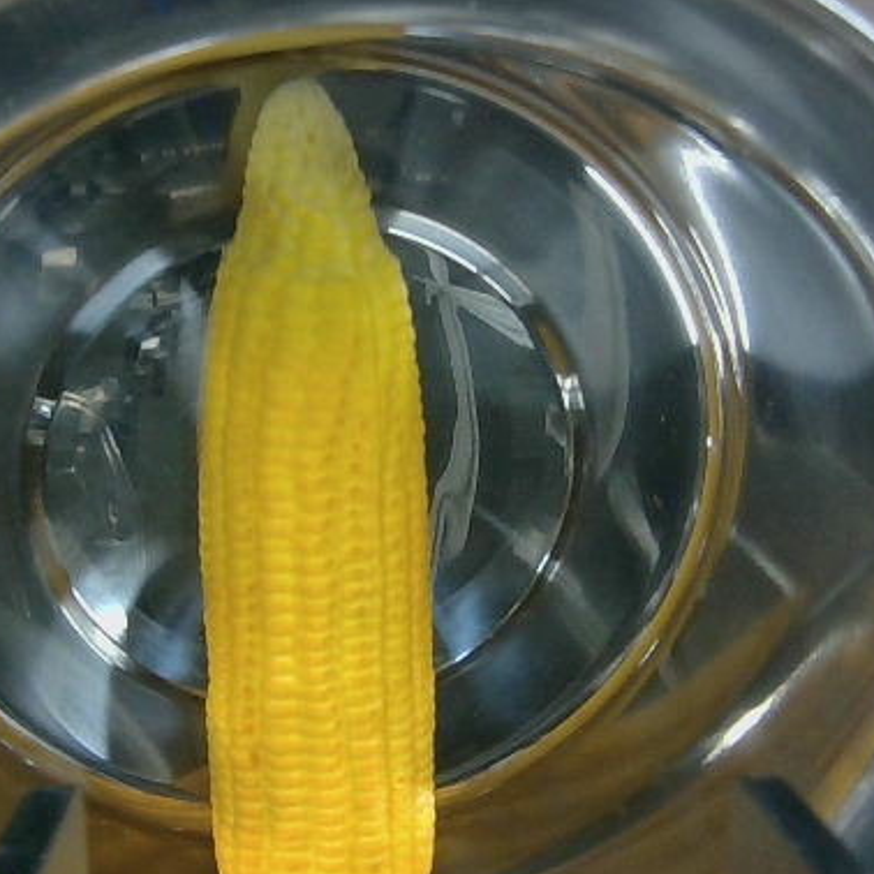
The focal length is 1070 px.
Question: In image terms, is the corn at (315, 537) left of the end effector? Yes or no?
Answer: yes

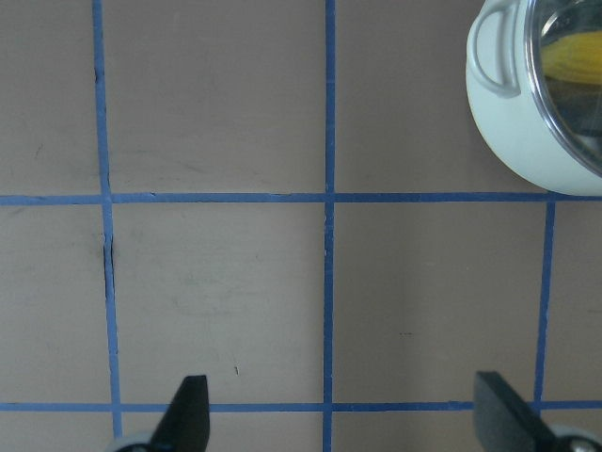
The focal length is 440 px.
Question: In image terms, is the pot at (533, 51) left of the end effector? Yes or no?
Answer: no

